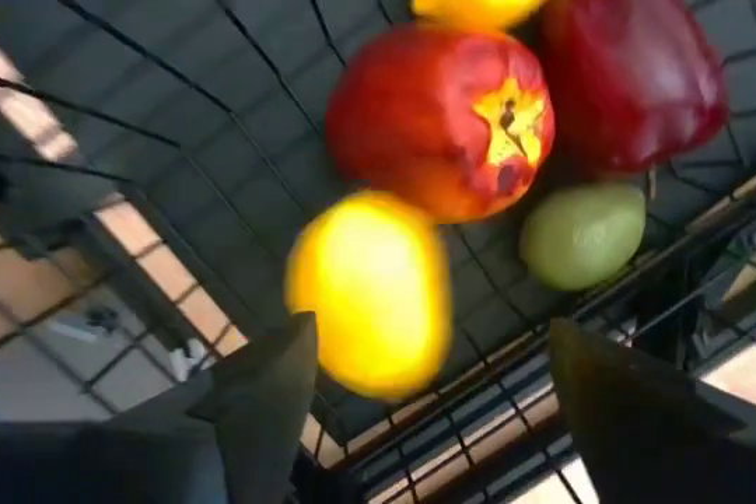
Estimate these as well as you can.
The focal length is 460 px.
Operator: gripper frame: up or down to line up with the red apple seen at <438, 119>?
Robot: You'd move up.
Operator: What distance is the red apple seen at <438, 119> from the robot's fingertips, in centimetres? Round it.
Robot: I'd put it at 7 cm.
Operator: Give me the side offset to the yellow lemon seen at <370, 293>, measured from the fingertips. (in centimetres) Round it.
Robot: 2 cm left, roughly.
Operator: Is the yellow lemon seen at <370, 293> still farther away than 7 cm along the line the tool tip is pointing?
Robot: no
